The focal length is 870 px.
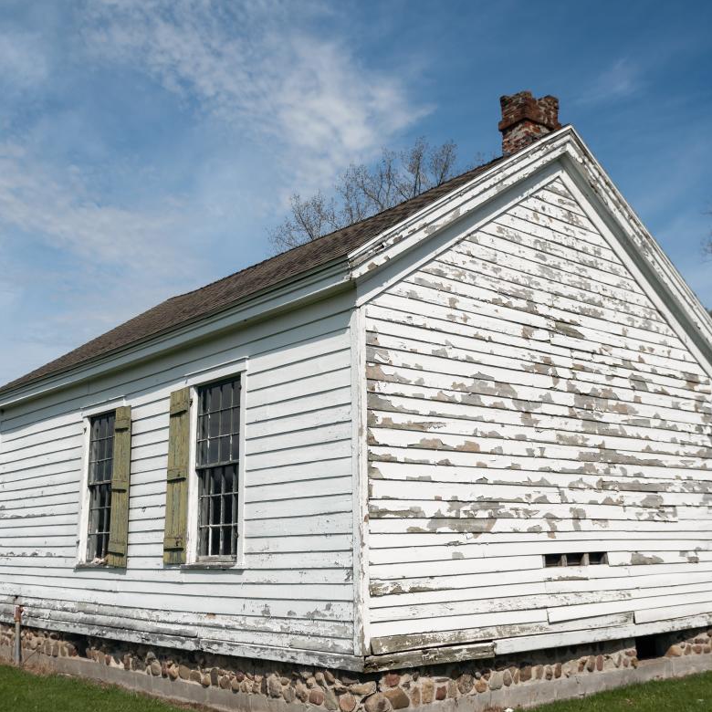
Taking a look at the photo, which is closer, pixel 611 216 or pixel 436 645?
pixel 436 645

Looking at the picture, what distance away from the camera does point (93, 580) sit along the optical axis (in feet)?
38.9

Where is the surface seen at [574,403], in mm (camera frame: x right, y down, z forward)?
(2626, 574, 10387)

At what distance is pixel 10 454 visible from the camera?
14.8 metres

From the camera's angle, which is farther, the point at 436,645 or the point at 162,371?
the point at 162,371

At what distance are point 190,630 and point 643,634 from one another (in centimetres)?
541

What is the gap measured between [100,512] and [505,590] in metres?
6.09

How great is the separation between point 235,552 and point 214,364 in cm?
216

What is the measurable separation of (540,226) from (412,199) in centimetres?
173

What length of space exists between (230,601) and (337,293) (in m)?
3.49

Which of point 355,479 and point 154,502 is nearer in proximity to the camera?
point 355,479

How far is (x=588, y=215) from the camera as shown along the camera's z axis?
452 inches

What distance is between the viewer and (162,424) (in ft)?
35.7

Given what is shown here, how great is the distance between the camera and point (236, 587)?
921 centimetres

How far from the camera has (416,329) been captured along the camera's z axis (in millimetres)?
8868

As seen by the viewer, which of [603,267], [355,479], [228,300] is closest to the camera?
[355,479]

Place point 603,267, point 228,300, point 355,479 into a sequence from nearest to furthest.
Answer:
point 355,479 < point 228,300 < point 603,267

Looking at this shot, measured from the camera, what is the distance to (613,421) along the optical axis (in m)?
10.8

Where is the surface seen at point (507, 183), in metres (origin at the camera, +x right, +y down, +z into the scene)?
(1.76, -2.01, 10.08)

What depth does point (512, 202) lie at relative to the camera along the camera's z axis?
1037cm

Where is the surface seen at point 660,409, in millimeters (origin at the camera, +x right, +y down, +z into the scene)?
(4073, 713, 11562)

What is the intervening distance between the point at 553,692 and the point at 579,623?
80 centimetres

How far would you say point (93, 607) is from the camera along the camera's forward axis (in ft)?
38.5
